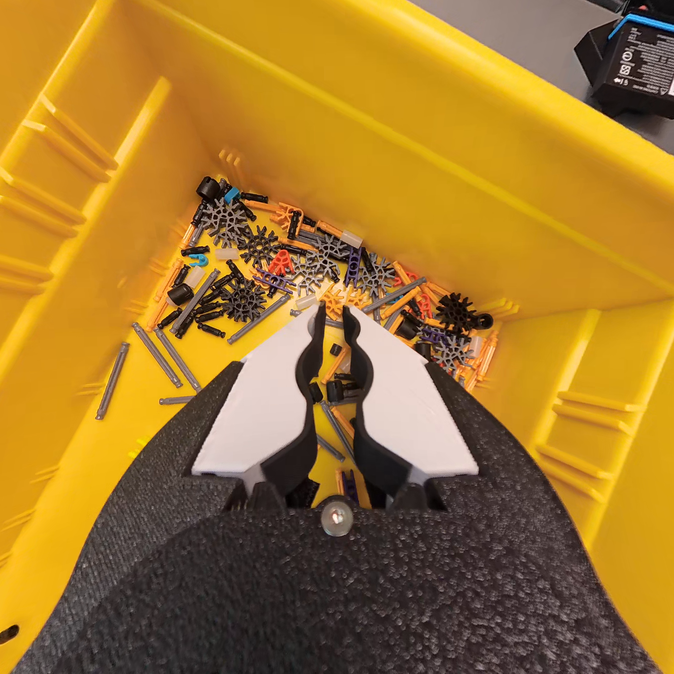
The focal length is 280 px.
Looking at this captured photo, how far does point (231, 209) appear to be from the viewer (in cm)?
15.0

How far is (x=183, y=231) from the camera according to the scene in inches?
6.02

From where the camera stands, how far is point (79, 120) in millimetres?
90

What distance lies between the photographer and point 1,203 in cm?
8.0

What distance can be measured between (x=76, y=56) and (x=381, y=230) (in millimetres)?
116

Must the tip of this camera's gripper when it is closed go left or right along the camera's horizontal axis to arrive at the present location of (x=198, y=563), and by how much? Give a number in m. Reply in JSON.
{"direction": "left", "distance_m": 0.022}

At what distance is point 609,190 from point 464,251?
5.3cm

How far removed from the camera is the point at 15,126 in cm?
7.7

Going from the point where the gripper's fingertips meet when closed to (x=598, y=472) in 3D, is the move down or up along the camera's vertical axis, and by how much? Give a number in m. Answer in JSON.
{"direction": "down", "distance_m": 0.058}

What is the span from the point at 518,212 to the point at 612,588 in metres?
0.112

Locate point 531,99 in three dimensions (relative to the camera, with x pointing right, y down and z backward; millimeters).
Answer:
(44, -54, -64)

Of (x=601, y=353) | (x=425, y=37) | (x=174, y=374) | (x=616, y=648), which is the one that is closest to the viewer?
(x=616, y=648)

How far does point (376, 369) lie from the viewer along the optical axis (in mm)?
94

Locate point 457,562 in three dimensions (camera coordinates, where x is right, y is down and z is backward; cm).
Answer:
(2.0, 3.7, -4.6)

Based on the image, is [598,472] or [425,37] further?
[598,472]

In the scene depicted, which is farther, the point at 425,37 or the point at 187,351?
the point at 187,351

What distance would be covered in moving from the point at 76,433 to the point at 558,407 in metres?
0.228

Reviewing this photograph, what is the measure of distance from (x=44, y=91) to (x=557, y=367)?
199mm

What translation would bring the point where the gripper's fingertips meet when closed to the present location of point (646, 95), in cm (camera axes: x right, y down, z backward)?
(17.5, -12.2, -0.8)

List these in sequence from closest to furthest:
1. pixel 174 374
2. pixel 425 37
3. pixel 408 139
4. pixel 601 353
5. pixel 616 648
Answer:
pixel 616 648
pixel 425 37
pixel 408 139
pixel 601 353
pixel 174 374

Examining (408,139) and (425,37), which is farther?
(408,139)

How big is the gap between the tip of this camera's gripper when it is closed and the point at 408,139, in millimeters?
84

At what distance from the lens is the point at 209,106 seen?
0.112 m

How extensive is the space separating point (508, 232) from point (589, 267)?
0.030 m

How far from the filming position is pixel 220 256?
152 mm

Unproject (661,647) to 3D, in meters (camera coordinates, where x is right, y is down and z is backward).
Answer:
(0.076, 0.073, -0.066)

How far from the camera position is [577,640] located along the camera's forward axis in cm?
3.9
